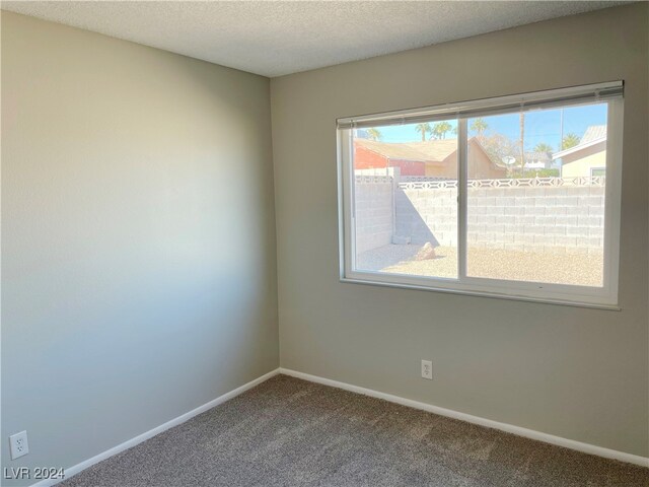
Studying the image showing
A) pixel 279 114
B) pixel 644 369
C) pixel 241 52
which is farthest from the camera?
pixel 279 114

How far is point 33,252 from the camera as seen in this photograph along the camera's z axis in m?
2.27

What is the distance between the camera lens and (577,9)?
2.31 meters

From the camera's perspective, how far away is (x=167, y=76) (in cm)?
283

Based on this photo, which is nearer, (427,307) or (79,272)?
(79,272)

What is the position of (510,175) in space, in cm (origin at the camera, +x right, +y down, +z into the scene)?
(107, -39, 270)

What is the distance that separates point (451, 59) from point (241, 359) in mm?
2444

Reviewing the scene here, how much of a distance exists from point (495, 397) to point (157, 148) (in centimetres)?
249

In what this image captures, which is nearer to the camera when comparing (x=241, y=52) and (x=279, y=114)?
(x=241, y=52)

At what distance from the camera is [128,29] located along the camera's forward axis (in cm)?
243

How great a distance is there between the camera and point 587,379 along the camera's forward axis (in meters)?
2.51

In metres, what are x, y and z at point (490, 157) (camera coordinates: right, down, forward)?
(0.97, -0.50, 2.76)

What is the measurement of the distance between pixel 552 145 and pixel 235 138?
200 centimetres

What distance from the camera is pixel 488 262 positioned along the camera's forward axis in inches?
112

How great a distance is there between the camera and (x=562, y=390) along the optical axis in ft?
8.51

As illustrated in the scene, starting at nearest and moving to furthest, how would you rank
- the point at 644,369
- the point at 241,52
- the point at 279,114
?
the point at 644,369 → the point at 241,52 → the point at 279,114

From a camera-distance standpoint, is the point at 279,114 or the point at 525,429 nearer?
the point at 525,429

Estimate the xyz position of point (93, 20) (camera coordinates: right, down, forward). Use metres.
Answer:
(-1.12, -1.08, 2.29)

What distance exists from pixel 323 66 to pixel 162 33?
1.13 m

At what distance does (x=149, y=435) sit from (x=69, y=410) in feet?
1.78

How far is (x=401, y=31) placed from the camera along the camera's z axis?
257 centimetres

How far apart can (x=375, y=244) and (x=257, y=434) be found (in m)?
1.45

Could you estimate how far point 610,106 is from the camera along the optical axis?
2396mm
